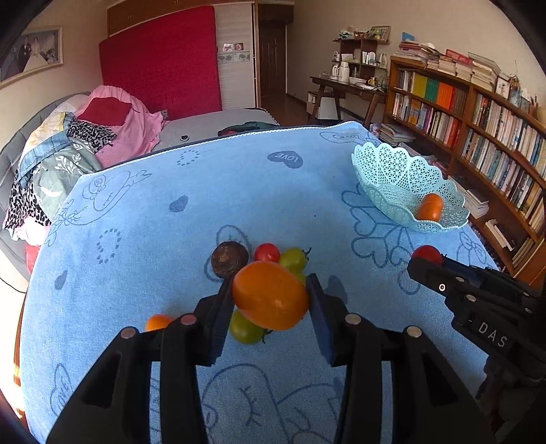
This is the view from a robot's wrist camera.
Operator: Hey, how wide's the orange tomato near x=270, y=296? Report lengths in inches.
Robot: 1.7 inches wide.
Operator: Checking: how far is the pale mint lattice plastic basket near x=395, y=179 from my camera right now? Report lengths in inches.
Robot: Close to 13.3 inches.
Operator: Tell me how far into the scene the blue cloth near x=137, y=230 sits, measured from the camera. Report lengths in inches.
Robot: 10.2 inches.
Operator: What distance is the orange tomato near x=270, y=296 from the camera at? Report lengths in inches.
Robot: I'd say 3.9 inches.
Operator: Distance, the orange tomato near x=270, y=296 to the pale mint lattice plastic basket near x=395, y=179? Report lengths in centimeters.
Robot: About 35.6 centimeters apart.
